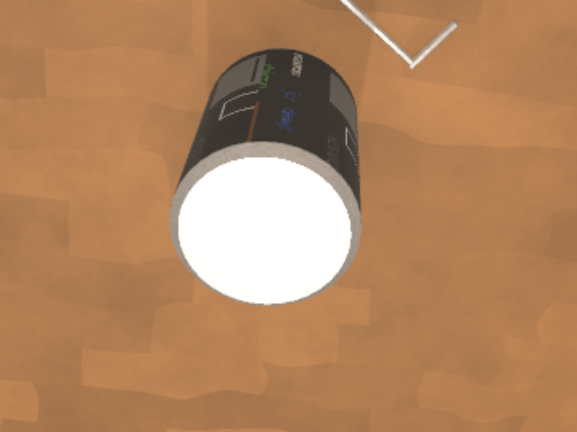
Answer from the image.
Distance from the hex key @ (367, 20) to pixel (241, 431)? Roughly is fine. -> Roughly 271 millimetres in a straight line.
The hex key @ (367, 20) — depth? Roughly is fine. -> 391 millimetres or so.
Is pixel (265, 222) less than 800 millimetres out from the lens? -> yes
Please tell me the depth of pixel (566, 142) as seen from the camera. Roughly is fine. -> Looks like 421 millimetres.
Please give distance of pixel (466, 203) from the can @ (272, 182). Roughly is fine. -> It comes to 160 millimetres.
